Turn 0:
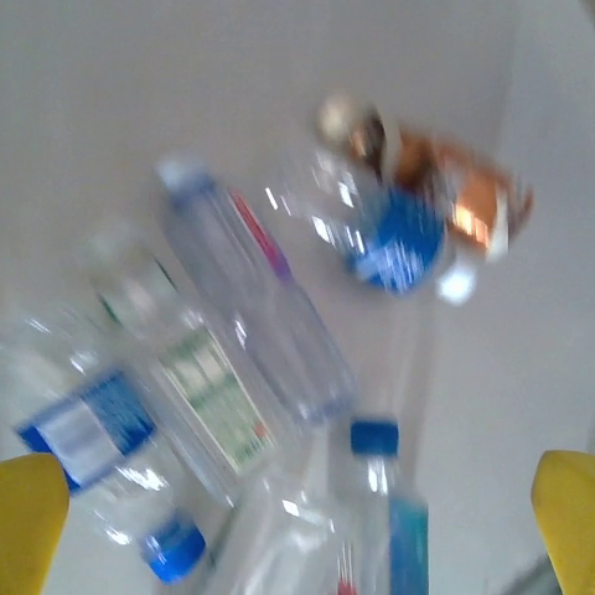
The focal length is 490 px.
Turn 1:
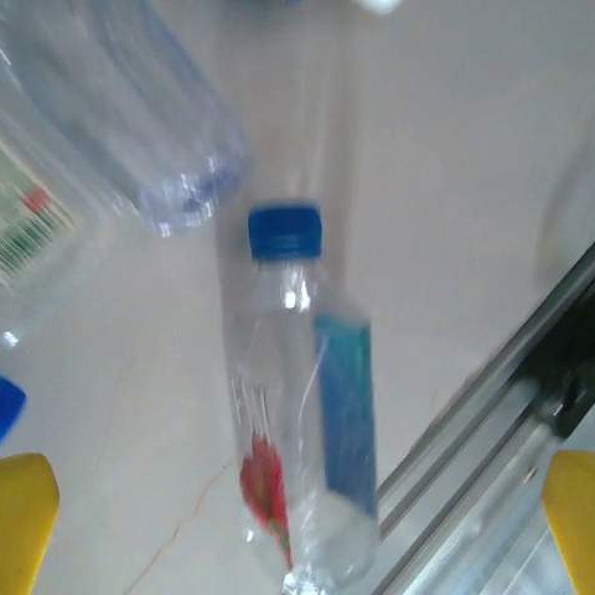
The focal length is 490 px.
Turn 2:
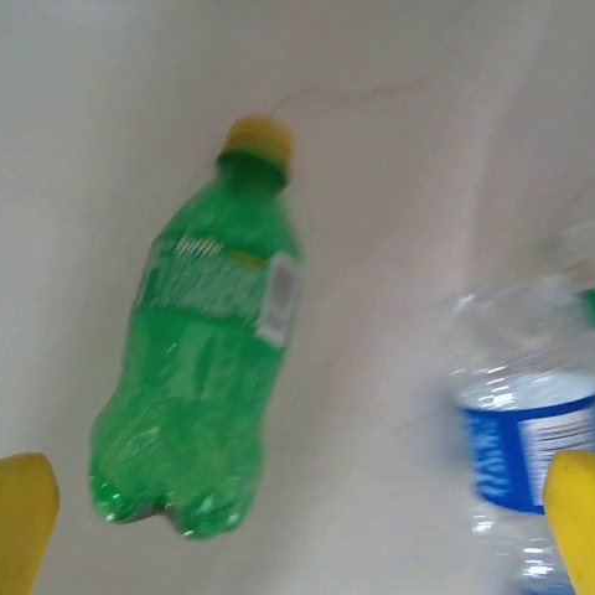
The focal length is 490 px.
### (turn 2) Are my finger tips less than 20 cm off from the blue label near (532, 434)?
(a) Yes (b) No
(a) Yes

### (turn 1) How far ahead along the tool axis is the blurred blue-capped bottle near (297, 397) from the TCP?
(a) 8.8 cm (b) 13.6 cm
(a) 8.8 cm

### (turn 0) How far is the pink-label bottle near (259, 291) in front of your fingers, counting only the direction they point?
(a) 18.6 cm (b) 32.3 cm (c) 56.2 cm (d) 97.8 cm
(a) 18.6 cm

